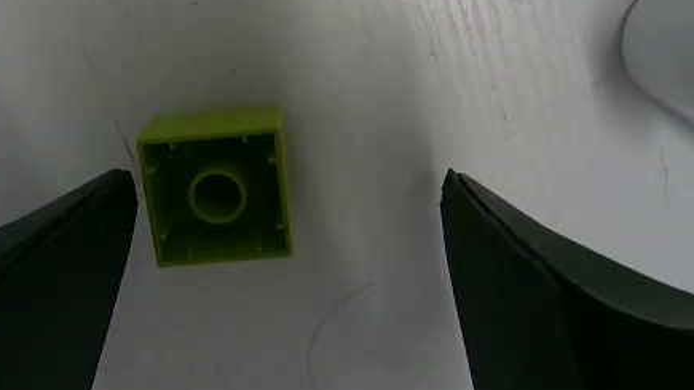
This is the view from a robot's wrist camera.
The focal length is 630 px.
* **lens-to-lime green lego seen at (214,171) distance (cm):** 14
